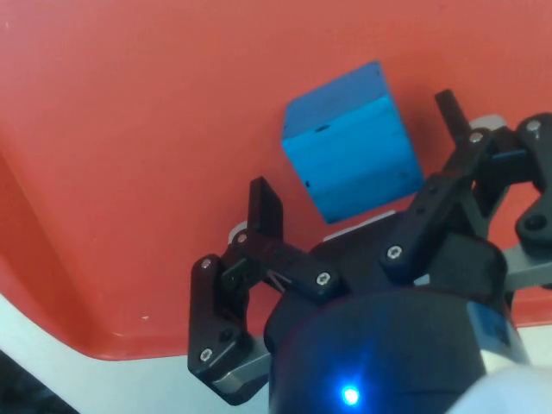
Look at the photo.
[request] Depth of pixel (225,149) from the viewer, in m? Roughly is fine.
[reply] 0.28 m.
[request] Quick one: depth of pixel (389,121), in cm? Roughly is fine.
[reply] 19 cm.
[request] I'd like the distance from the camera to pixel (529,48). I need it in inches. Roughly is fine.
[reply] 9 in.
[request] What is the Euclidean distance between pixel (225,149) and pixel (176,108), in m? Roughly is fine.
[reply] 0.03 m.
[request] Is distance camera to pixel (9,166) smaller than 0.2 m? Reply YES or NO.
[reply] NO.
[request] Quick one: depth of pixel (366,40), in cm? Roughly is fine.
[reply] 25 cm.
